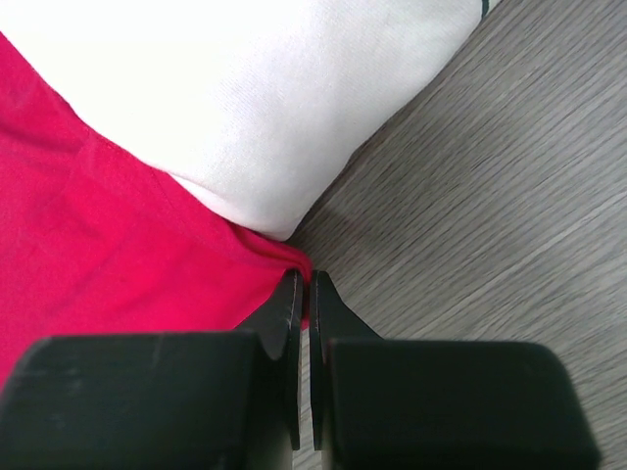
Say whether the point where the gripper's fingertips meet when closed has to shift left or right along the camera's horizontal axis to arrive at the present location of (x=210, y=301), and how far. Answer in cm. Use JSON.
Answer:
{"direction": "left", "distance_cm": 5.1}

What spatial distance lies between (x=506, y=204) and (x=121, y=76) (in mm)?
134

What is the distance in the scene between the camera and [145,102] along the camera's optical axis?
0.361ft

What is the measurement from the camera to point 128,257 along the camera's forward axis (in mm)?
203

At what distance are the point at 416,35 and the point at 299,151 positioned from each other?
1.75 inches

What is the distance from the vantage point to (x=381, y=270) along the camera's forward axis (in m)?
0.165

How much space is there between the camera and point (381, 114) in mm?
116

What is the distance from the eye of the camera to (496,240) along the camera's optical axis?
14.5cm

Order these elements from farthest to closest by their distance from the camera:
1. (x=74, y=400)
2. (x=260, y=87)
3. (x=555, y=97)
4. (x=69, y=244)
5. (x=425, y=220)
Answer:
(x=69, y=244), (x=425, y=220), (x=555, y=97), (x=260, y=87), (x=74, y=400)

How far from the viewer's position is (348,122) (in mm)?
113

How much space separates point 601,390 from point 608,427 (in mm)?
15

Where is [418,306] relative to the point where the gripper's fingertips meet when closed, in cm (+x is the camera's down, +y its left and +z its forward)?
(1.3, -4.7, 1.3)

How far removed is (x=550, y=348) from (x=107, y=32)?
183 mm

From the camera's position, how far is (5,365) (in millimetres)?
248

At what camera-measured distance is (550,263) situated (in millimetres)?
140

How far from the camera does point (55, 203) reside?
0.680 ft

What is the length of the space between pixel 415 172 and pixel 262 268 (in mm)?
81

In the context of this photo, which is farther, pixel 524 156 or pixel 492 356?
pixel 524 156

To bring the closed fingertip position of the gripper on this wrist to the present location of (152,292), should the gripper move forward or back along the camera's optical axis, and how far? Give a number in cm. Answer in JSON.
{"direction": "forward", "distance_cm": 5.6}

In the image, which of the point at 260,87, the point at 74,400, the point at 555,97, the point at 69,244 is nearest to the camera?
the point at 74,400

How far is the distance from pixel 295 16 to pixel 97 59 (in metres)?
0.060

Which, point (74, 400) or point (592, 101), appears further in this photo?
point (592, 101)

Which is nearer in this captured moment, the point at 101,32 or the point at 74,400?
the point at 74,400

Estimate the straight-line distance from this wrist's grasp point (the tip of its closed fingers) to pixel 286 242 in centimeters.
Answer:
3.4

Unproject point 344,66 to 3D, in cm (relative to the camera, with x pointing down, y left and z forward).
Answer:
(-4.5, -0.8, 10.2)

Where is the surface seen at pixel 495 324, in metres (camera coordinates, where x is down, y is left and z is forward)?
(0.036, -0.072, 0.152)

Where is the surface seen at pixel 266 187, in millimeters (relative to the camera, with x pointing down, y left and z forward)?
(-15, 15, 121)
